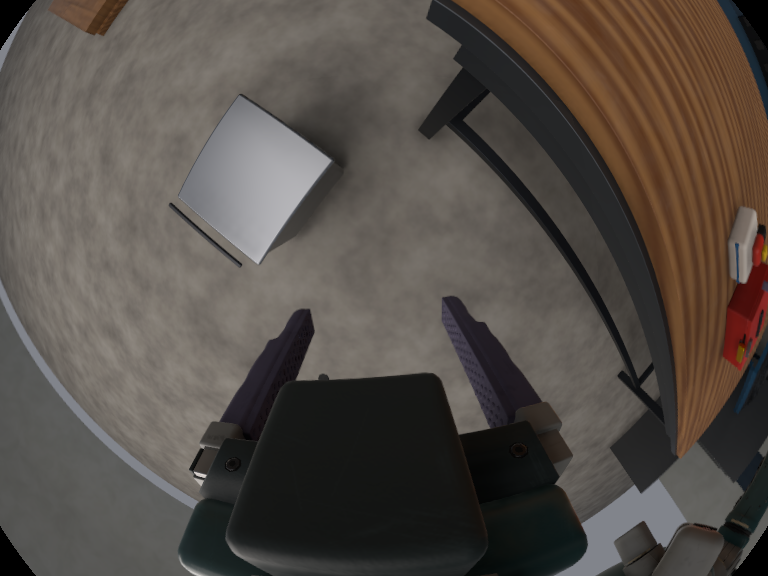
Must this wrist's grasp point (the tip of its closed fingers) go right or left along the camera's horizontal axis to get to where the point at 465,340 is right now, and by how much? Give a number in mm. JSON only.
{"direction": "right", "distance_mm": 41}

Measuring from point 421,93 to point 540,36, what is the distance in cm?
87.1

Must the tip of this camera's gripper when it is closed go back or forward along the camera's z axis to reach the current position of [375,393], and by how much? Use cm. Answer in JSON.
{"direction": "back", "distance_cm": 12.4}

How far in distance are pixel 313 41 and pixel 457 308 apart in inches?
48.77

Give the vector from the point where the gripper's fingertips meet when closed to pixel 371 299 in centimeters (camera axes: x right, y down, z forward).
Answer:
(-4.9, 3.2, 99.0)

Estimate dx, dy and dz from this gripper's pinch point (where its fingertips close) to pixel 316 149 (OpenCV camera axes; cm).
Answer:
(-16.4, -36.4, 44.0)

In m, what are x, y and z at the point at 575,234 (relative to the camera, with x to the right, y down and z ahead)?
(0.925, -0.259, 1.074)

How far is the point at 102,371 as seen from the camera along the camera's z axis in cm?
133.1

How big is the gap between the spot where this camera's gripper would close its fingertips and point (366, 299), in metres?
0.992

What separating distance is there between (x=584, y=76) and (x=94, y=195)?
2.102m

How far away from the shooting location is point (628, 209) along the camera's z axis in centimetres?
26.9

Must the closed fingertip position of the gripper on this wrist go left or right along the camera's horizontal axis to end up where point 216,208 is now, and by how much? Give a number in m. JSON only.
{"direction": "left", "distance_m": 0.467}

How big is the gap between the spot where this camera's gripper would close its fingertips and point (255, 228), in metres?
0.634

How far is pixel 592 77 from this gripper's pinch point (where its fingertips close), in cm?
33.9

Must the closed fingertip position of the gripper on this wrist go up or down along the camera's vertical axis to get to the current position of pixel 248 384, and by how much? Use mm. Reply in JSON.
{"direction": "down", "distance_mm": 22}

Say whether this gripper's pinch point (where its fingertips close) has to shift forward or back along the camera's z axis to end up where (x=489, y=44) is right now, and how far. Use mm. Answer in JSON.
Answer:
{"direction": "forward", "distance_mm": 41}

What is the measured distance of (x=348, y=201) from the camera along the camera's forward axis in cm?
101.5

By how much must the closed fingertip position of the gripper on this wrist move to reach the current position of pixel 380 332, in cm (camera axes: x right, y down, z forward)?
(-1.1, 18.3, 104.6)

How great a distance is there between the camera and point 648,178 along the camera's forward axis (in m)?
0.206

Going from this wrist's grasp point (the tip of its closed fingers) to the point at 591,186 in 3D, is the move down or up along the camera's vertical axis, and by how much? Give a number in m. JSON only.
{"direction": "up", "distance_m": 0.166}
